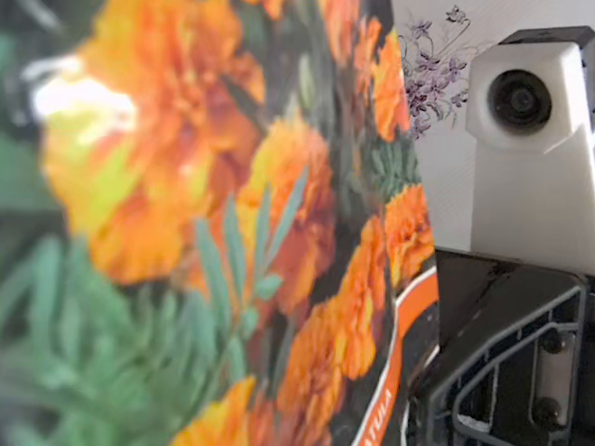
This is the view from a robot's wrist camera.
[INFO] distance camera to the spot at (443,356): 17 cm
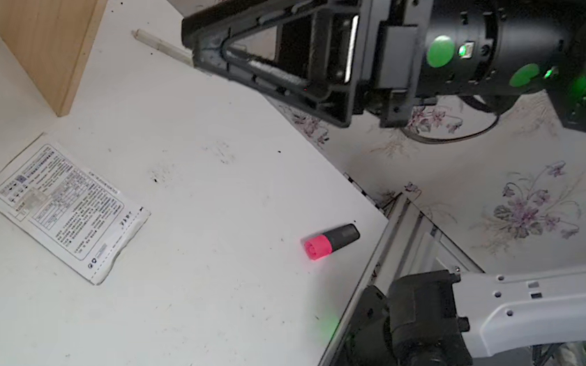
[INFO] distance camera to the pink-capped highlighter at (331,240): 65 cm
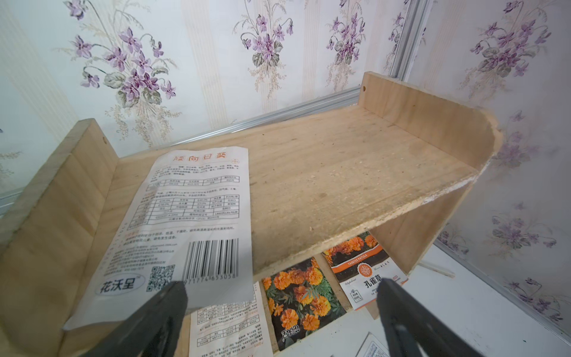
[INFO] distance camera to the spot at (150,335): 7 cm
